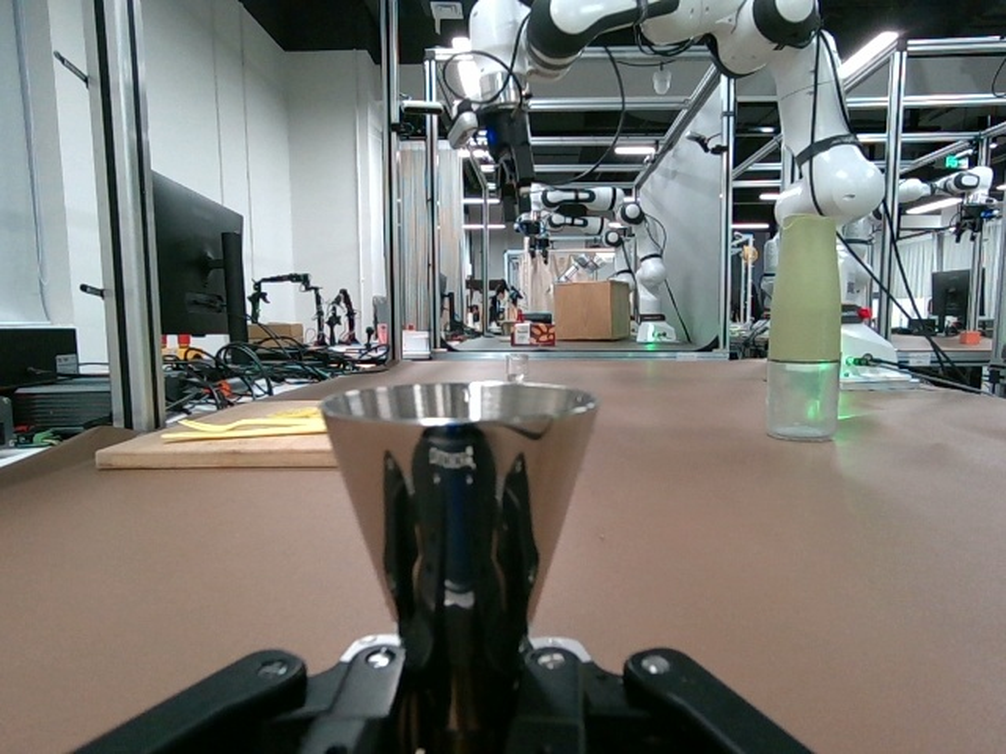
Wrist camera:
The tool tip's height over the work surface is 5.1 cm.
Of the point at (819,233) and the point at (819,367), the point at (819,233) is higher.
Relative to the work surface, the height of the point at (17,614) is 0.0 cm.
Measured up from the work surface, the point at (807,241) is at 20.4 cm.
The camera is 13.1 cm above the work surface.
